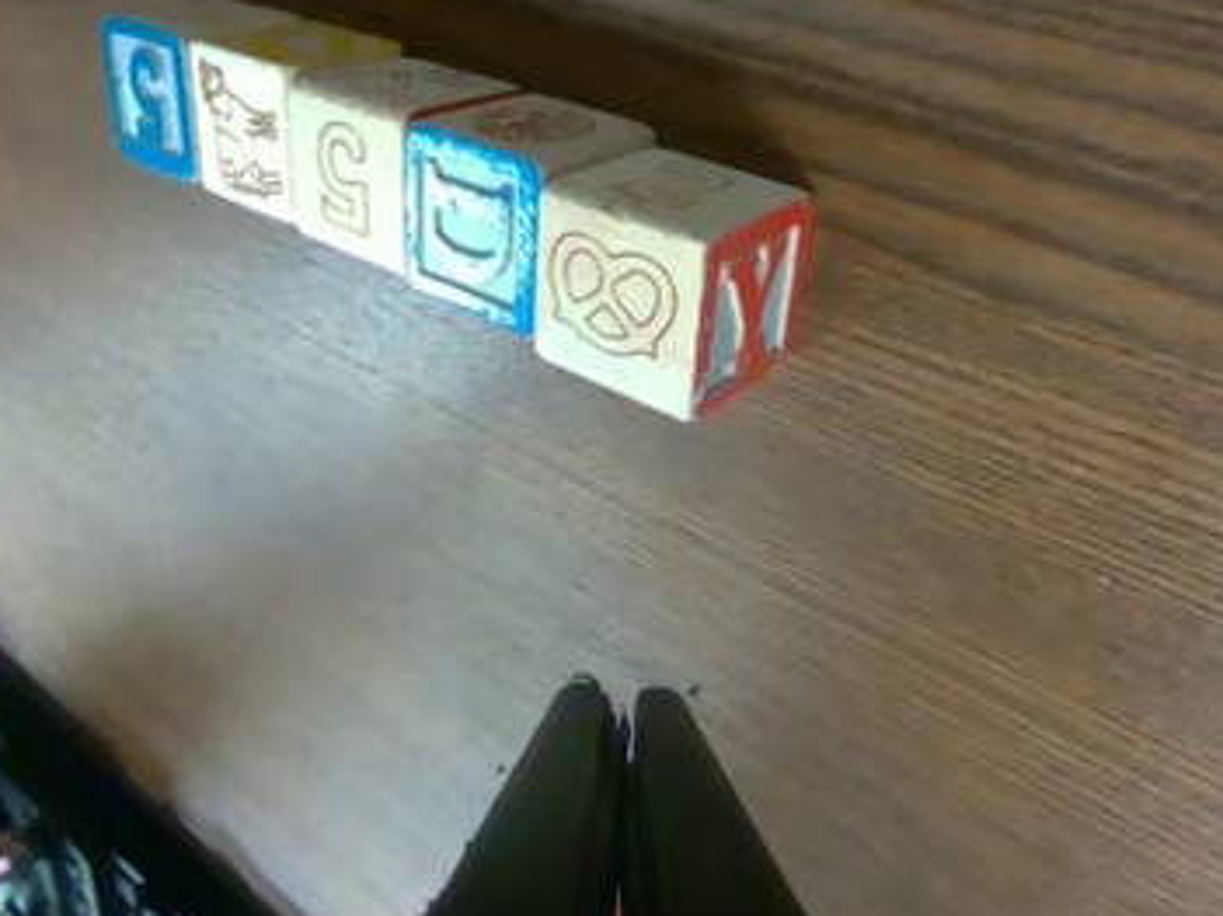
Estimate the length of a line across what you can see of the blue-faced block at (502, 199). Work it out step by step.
Actual size ≈ 3.9 cm
Edges: (457, 302), (547, 98)
Apparent size = √((547 - 457)² + (302 - 98)²) = 223 px
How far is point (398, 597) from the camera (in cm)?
28.8
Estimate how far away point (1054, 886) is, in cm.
19.0
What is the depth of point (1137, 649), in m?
0.167
